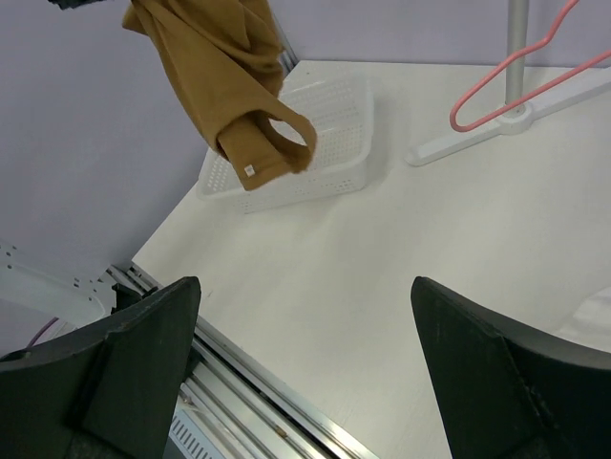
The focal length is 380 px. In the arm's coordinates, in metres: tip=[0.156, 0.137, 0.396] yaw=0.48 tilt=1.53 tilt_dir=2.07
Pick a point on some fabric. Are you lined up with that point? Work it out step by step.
Fabric: at (220, 47)
Going straight down, the gripper lands at: (444, 435)
Error right in the image ~ -0.117 m
Error up in the image ~ 0.342 m
Image right, in the arm's axes = (cos(yaw), sin(yaw)) = (cos(0.48), sin(0.48)) = (0.887, 0.462)
Image up, in the arm's axes = (-sin(yaw), cos(yaw)) = (-0.462, 0.887)
Move = error right * image right + error up * image up = -0.117 * (0.887, 0.462) + 0.342 * (-0.462, 0.887) = (-0.262, 0.249) m
Target = tip + move = (0.156, 0.137) + (-0.262, 0.249) = (-0.106, 0.386) m
Length of the move = sqrt((-0.262)**2 + 0.249**2) = 0.361 m
Lined up (within 0.02 m)? 0.361 >= 0.02, so no
